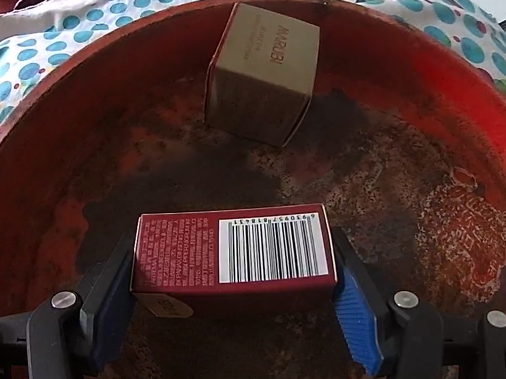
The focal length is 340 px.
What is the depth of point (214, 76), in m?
0.134
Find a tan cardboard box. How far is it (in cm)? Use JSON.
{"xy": [262, 71], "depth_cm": 13.2}
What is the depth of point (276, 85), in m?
0.131
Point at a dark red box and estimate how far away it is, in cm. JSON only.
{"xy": [235, 252], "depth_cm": 9.8}
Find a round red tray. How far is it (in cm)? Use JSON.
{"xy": [501, 102], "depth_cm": 16.5}
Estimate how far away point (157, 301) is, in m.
0.098
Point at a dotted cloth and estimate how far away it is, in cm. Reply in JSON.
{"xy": [26, 65], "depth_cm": 30.2}
